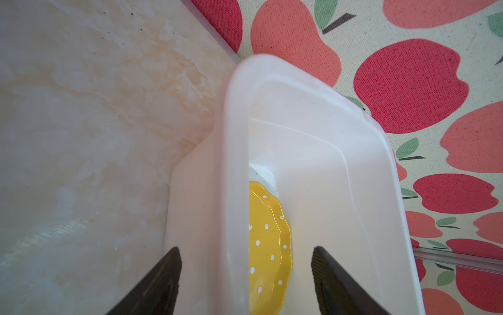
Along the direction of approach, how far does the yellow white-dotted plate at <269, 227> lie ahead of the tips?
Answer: Around 143 mm
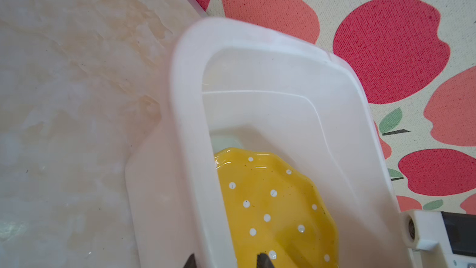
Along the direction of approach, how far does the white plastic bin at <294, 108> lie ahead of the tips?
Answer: Around 155 mm
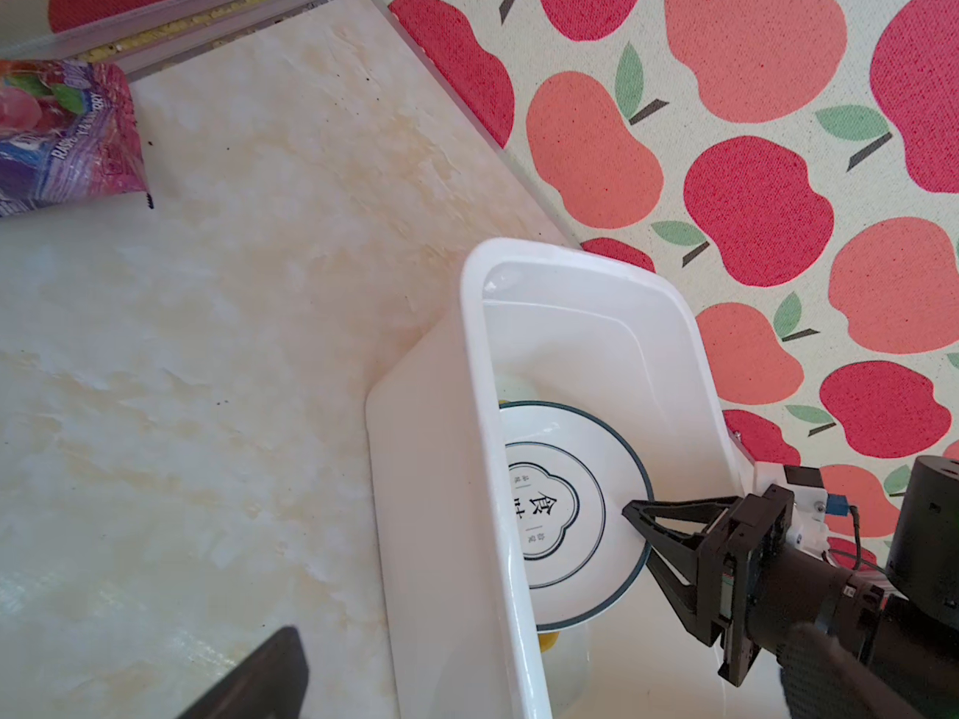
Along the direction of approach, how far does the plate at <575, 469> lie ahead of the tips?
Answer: Around 224 mm
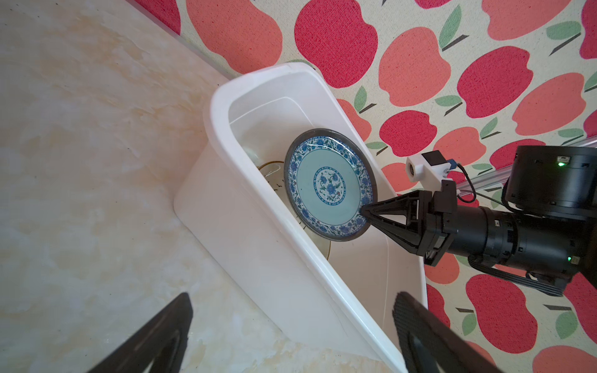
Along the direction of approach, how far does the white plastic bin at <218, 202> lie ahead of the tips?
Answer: Around 111 mm
